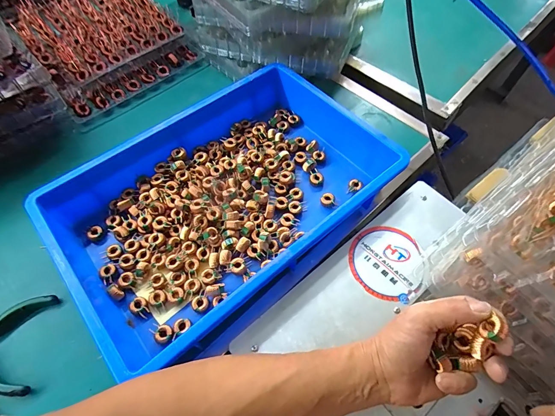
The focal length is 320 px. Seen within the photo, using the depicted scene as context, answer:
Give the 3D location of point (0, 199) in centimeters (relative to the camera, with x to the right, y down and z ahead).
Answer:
(-44.2, -1.3, 51.2)

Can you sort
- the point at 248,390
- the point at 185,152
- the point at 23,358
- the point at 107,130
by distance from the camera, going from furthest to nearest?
the point at 107,130 → the point at 185,152 → the point at 23,358 → the point at 248,390

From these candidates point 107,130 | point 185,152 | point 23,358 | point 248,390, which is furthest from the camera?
point 107,130

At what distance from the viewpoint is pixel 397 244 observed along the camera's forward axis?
415 millimetres

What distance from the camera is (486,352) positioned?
0.281 m

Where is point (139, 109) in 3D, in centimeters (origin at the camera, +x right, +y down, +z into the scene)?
(-26.7, -19.1, 62.1)

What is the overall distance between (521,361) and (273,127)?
459 mm

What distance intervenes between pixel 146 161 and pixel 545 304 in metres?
0.516

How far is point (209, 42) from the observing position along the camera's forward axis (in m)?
0.638

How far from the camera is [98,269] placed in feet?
1.399

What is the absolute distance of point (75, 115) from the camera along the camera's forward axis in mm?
558

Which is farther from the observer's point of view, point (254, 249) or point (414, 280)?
point (254, 249)

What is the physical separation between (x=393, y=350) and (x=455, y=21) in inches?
33.52

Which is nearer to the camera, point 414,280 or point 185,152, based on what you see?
point 414,280

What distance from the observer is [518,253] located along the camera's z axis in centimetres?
29.2

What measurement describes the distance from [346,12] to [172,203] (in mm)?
429

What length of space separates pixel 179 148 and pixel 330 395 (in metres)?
0.385

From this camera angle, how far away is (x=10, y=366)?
38.1 centimetres

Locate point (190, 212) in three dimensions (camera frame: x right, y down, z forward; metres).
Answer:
(-0.124, 0.006, 0.455)

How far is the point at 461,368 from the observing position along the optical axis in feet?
0.955

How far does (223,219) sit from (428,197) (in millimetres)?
287

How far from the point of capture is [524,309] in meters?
0.310
